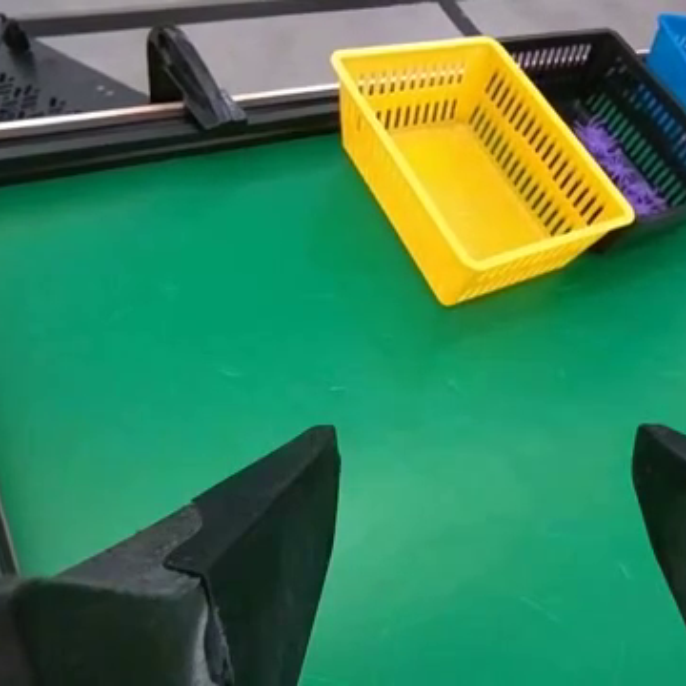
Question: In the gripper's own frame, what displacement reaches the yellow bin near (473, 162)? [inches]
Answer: 0.6 in right, 1.3 in up, 12.0 in forward

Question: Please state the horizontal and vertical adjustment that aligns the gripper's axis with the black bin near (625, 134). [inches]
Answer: 4.9 in right, 2.0 in up

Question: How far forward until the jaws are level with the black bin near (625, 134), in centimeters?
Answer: ~35.6 cm

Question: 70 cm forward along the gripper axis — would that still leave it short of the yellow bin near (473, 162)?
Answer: no

